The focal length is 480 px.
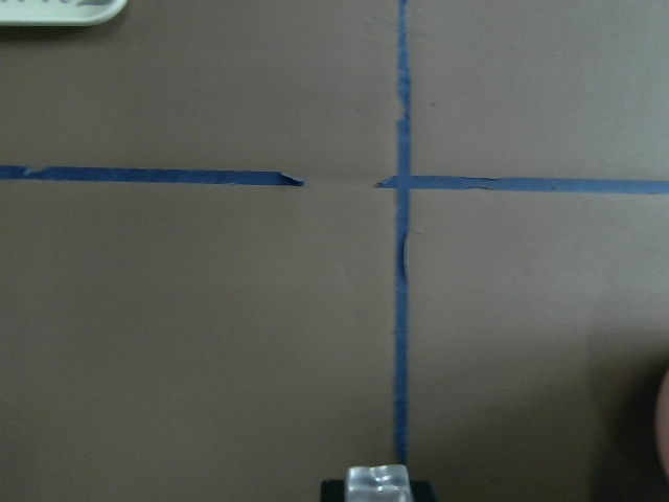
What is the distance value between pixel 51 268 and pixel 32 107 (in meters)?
0.115

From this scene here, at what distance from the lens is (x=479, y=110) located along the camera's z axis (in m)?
0.358

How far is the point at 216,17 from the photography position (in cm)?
34.6

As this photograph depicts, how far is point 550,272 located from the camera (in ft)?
1.202

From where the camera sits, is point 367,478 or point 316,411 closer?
point 367,478

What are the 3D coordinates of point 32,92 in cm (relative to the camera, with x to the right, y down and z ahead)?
(-21.5, -11.1, 34.2)

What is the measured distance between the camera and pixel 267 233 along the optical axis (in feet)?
1.162

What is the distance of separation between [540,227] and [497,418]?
14.9 cm

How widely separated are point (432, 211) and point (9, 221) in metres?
0.306

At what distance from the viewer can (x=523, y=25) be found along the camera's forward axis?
0.357 meters

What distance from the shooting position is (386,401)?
1.195 feet

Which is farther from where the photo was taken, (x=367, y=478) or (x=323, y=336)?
(x=323, y=336)

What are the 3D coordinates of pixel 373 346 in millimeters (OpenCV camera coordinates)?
(28, 73, 362)

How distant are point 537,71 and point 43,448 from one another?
0.459 m

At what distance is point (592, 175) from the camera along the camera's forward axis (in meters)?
0.365

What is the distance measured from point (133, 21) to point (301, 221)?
0.185m

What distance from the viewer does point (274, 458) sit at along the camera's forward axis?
1.187 ft

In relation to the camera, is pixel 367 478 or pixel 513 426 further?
pixel 513 426

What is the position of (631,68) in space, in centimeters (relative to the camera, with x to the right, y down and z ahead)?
(22.3, -13.6, 36.2)

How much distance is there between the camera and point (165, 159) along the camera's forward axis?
13.73 inches

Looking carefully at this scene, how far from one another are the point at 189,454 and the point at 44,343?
0.133 metres
